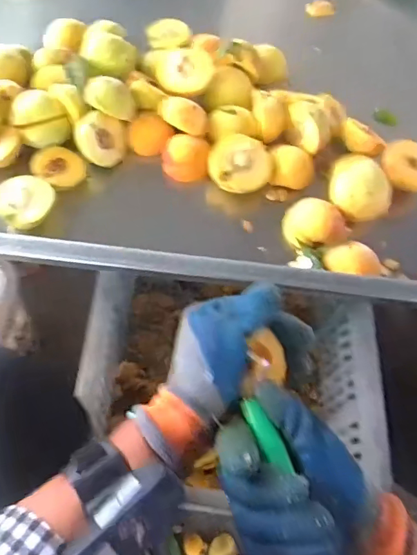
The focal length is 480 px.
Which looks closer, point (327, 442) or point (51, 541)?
point (51, 541)

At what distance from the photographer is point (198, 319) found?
14.06 inches

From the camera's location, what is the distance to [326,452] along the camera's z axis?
335mm

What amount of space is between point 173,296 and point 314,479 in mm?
589

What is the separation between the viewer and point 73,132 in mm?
507

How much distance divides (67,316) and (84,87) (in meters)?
0.425

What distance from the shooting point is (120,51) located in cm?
55.6

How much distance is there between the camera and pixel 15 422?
16.41 inches

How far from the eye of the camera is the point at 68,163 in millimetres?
512

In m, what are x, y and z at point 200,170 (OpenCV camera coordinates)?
(-0.010, -0.124, 0.542)

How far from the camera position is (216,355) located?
0.334 metres

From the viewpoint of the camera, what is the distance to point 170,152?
0.531 metres

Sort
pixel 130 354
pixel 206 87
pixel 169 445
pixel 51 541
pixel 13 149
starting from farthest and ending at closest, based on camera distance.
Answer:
pixel 130 354
pixel 206 87
pixel 13 149
pixel 169 445
pixel 51 541

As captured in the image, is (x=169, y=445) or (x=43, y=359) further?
(x=43, y=359)

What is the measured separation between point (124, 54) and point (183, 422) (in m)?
0.445

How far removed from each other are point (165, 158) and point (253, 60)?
174 mm

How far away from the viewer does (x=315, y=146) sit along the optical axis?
1.760 feet

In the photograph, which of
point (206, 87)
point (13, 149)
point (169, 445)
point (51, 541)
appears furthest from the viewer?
point (206, 87)

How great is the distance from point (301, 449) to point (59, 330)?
587 mm

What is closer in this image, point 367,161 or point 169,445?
point 169,445

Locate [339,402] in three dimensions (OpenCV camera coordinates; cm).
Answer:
(17.4, 16.6, 67.4)

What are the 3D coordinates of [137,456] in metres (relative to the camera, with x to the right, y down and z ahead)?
(-0.048, 0.117, 0.319)

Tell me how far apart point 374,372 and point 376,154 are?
261 mm
